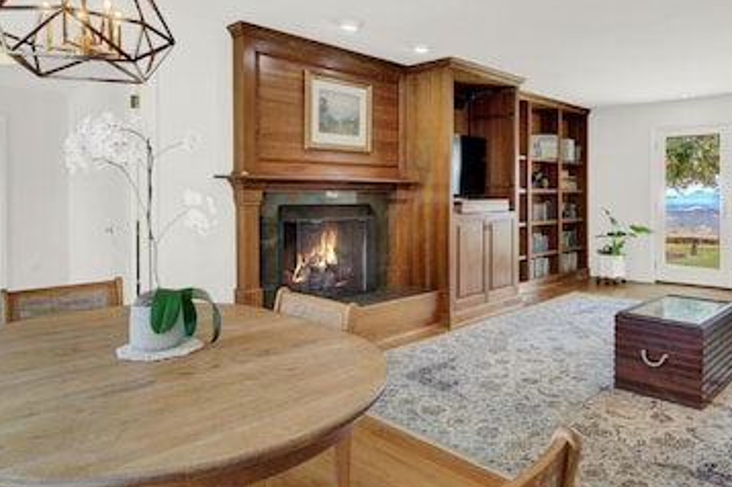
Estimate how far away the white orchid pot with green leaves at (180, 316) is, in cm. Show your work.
Endpoints: (129, 320), (221, 320)
Actual size ≈ 25.6 cm
Apparent size = 221 - 129 = 92 px
Focal length ≈ 520 px
Distance = focal length × actual size / apparent size = 520 × 25.6 / 92 = 144.7 cm
